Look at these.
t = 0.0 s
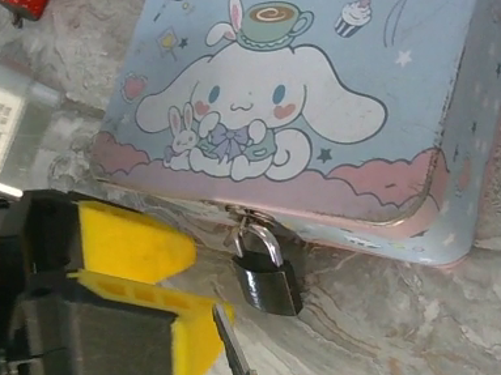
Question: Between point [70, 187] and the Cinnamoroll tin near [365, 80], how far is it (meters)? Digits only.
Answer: 0.28

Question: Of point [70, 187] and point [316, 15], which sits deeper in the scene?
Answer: point [70, 187]

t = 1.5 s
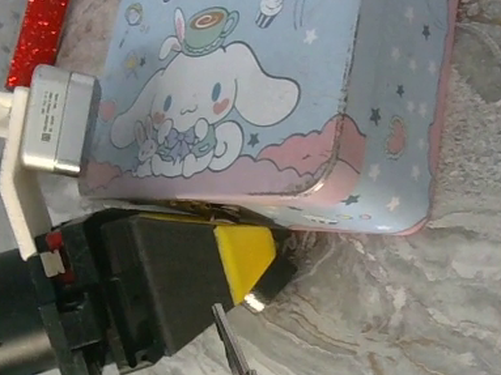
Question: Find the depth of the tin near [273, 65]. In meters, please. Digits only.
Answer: 0.20

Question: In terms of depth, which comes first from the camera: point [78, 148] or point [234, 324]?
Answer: point [78, 148]

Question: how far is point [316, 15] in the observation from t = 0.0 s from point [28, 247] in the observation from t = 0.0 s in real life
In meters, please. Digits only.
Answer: 0.15

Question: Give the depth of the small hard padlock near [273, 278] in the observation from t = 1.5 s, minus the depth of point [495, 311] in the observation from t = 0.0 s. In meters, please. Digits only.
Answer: 0.05

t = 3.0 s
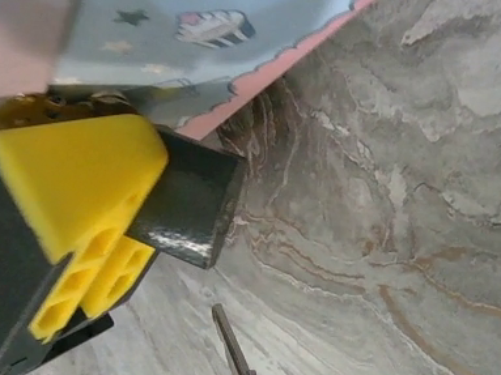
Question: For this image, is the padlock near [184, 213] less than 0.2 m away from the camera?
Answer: yes

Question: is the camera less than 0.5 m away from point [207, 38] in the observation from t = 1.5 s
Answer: yes

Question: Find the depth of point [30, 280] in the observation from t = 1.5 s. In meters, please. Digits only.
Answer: 0.21

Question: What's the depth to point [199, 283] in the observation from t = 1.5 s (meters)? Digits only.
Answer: 0.21

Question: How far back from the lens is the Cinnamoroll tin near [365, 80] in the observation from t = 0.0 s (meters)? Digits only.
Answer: 0.18

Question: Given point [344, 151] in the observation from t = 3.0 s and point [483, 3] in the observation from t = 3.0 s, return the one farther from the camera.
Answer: point [344, 151] in the observation from t = 3.0 s

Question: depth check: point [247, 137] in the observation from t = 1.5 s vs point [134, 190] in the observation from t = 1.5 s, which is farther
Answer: point [134, 190] in the observation from t = 1.5 s

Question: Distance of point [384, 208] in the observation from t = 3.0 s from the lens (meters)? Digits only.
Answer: 0.13

